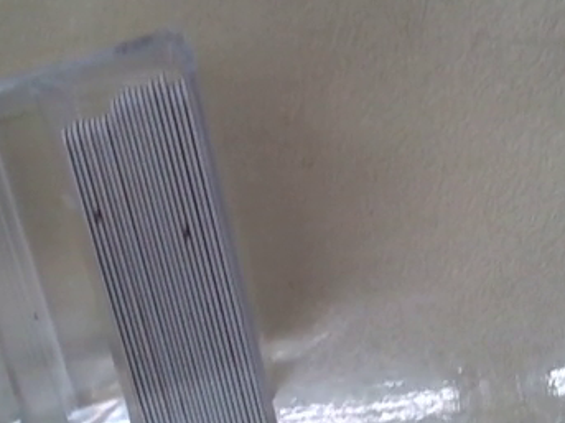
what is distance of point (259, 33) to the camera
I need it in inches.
Roughly 6.7 inches.

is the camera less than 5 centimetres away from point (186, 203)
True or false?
false

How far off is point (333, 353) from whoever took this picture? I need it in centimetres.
Estimated at 18.4 centimetres.

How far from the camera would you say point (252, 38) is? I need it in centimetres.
Looks like 17.0 centimetres.

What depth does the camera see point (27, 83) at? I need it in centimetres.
About 18.3 centimetres.

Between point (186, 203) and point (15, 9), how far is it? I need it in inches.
It's about 4.6 inches.

